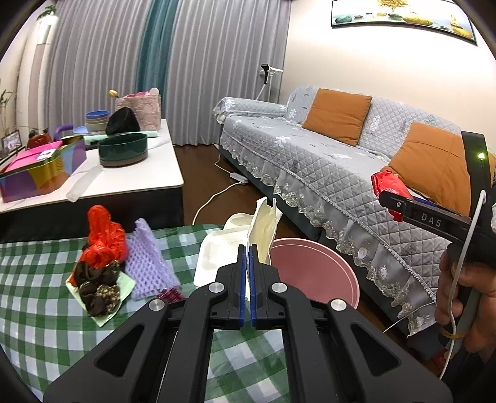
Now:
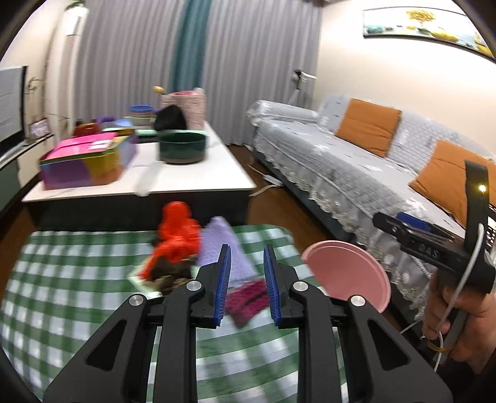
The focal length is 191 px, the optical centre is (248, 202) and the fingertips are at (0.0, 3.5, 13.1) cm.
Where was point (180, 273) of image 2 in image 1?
[99, 279]
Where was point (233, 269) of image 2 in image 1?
[154, 276]
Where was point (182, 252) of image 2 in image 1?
[103, 258]
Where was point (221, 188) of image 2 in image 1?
[150, 188]
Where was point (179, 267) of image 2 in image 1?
[98, 273]
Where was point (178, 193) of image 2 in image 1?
[106, 196]
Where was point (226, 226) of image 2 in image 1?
[146, 229]
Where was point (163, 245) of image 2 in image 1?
[87, 251]
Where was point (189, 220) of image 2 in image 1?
[113, 224]
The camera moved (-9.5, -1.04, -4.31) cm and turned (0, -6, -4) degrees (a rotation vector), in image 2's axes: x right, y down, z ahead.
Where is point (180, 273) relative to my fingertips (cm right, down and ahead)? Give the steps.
Same point in image 1: (99, 279)
Lens distortion: too large to triangulate
Depth by eye ≈ 25.6 cm
Right of the camera ≈ -10.0 cm
Down from the camera ≈ 10.5 cm
Offset = (right, down, depth) - fingertips = (-10.0, 10.5, 25.6) - (0.0, 3.5, 13.1) = (-10.0, 7.0, 12.5) cm
Between the fingers? no
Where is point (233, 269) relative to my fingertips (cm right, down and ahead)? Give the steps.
Same point in image 1: (154, 276)
Lens distortion: too large to triangulate
Depth by eye ≈ 30.4 cm
Right of the camera ≈ -2.4 cm
Down from the camera ≈ 11.2 cm
Offset = (right, down, depth) - fingertips = (-2.4, 11.2, 30.4) - (0.0, 3.5, 13.1) = (-2.4, 7.7, 17.3) cm
Between the fingers? no
